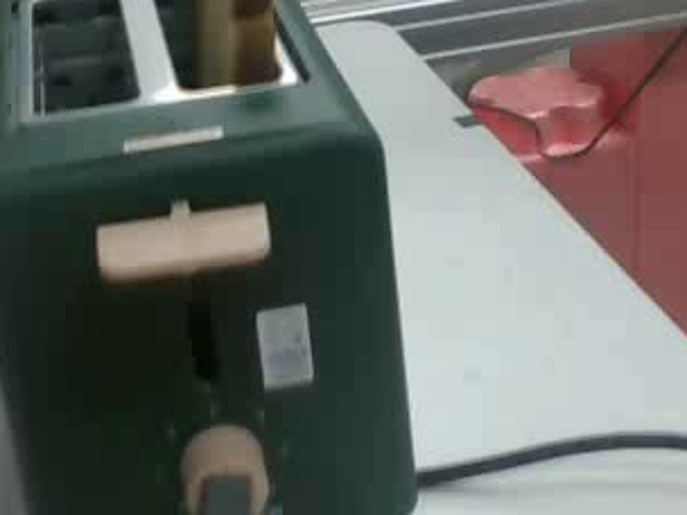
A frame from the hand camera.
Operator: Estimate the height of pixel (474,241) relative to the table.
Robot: 0cm
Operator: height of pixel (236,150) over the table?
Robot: 16cm
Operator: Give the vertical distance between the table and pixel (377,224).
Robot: 13cm
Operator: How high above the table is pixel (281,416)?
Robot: 6cm
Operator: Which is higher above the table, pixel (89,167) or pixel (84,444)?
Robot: pixel (89,167)
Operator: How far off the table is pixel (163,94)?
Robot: 16cm
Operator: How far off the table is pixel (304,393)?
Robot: 7cm
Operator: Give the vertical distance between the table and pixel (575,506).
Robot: 0cm
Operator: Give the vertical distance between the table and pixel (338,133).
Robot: 16cm
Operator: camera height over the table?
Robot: 32cm
